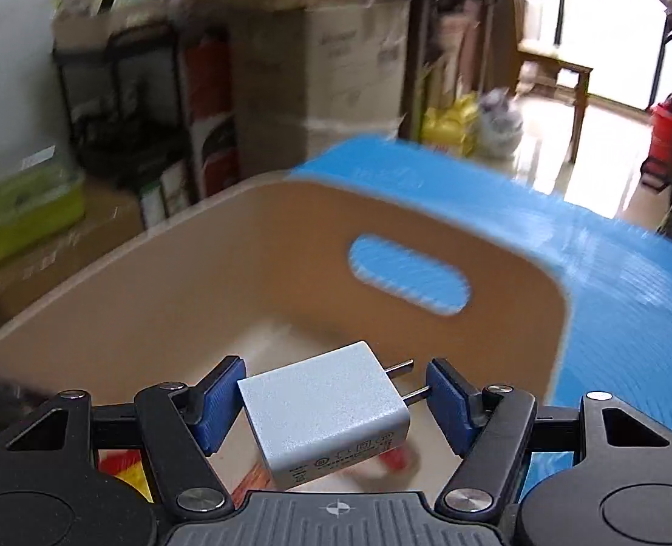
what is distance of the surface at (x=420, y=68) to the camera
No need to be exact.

Approx. 47 inches.

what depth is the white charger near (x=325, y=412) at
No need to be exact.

Approx. 4 inches.

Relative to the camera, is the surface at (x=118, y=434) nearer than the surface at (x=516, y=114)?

Yep.

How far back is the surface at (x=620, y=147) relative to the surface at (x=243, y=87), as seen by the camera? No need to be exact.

Approx. 36 inches.

